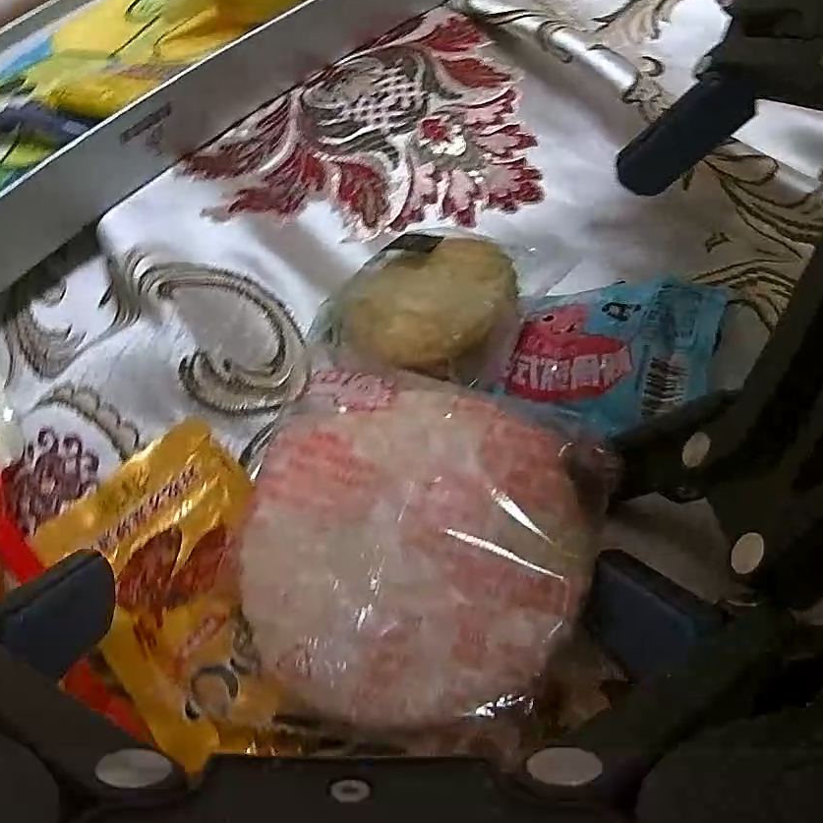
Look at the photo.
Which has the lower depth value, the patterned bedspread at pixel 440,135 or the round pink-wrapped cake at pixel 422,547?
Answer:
The round pink-wrapped cake is in front.
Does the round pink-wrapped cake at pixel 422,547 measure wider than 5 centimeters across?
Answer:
yes
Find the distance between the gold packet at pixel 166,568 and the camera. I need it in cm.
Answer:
18.3 centimeters, roughly.
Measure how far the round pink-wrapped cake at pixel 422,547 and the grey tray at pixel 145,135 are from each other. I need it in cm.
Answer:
That's roughly 20.5 centimeters.
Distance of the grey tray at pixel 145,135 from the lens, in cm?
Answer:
Estimated at 26.9 centimeters.
